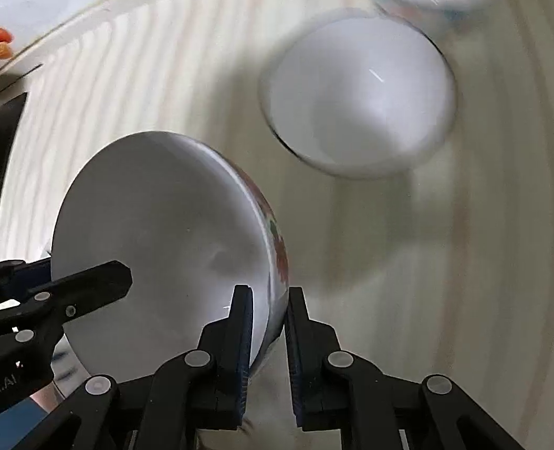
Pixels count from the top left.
The camera sees point (477,274) at a depth of 18.4 cm.
The camera sees point (537,259) at a depth of 16.9 cm.
The camera sees point (355,61) at a depth of 18.3 cm.
The camera sees point (401,285) at a depth of 20.1 cm.
The camera sees point (531,127) at a depth of 17.7 cm.
The camera sees point (192,307) at a depth of 15.7 cm.
